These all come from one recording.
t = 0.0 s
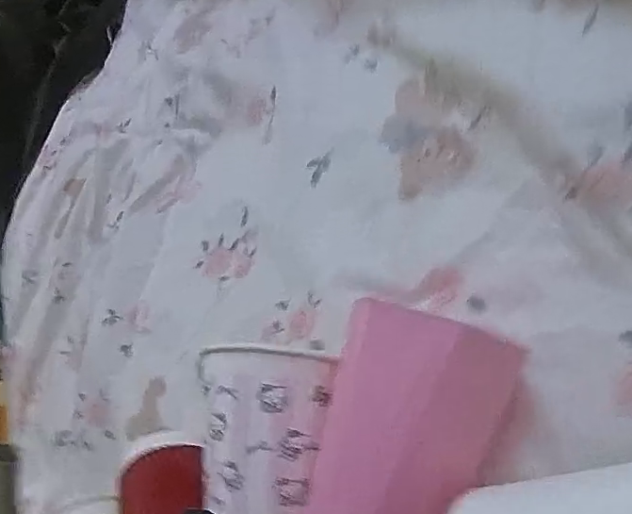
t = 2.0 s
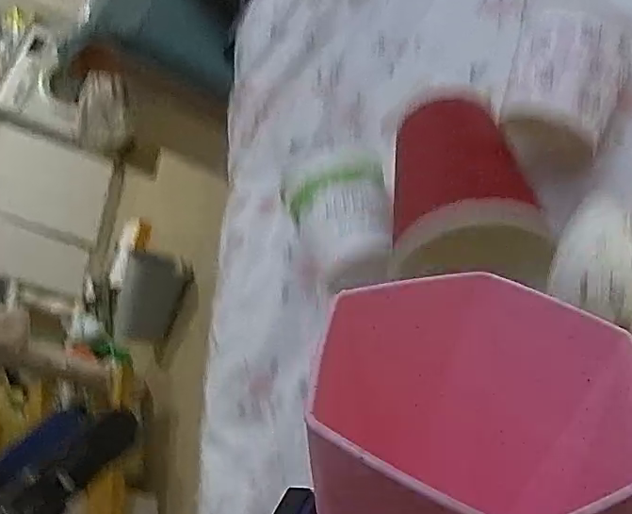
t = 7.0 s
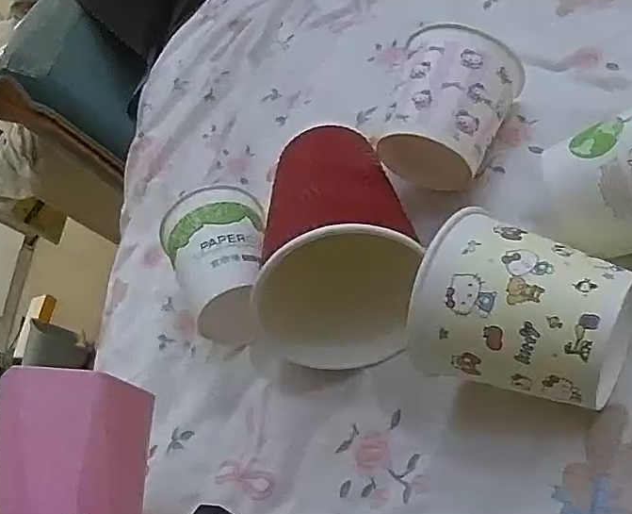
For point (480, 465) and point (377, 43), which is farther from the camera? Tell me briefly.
Point (377, 43) is the more distant one.
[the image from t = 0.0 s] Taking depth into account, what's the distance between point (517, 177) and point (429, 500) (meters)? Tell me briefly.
Roughly 0.141 m.
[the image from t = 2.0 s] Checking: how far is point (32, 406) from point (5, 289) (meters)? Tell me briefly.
Best guess: 0.922 m.
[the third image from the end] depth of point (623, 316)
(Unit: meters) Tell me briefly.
Roughly 0.188 m.
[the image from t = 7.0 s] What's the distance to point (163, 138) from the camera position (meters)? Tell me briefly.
That's 0.575 m.
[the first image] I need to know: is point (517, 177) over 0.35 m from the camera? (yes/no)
no
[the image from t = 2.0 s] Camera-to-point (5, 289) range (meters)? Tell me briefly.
Around 2.305 m.
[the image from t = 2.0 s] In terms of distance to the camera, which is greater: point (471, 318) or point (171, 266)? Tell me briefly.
Point (171, 266) is the more distant one.
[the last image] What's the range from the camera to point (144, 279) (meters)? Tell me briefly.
Maybe 0.463 m.
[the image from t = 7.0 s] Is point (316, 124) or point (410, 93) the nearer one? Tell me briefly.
Closer: point (410, 93)
